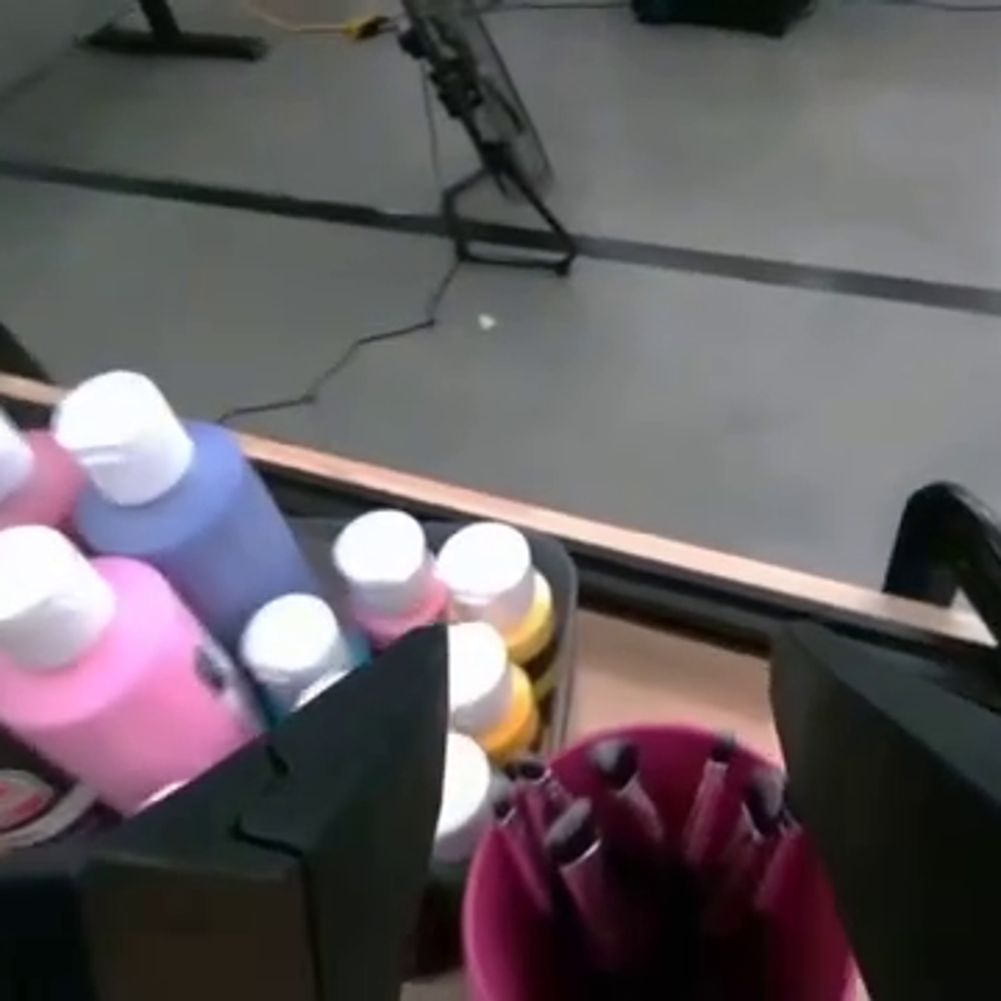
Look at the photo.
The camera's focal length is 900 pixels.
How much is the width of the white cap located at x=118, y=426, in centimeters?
3.5
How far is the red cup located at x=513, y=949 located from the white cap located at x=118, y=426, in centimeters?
15.9
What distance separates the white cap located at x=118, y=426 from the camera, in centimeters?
23.1
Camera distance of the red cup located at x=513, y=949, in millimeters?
190
